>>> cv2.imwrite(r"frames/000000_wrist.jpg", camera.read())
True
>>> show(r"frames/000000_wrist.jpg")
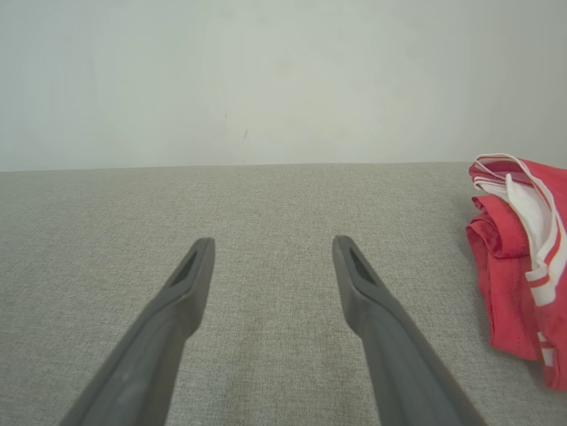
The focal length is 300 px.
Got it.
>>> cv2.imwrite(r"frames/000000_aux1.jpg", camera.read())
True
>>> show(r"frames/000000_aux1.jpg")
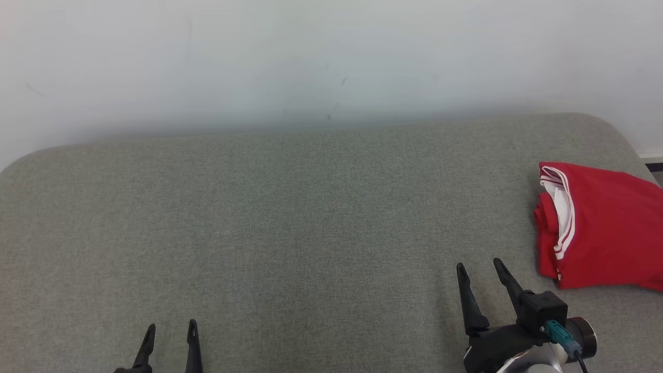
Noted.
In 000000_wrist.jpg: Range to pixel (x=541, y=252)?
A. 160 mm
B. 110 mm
A
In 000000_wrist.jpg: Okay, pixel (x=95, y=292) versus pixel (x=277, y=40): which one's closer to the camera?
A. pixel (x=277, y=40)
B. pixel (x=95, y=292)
B
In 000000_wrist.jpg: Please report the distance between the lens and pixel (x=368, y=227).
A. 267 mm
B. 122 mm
A
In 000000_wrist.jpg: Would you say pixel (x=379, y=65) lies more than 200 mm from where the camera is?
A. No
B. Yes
B
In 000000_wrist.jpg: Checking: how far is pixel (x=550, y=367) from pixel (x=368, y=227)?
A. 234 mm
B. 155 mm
B
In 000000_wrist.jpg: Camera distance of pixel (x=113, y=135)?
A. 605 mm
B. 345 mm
A
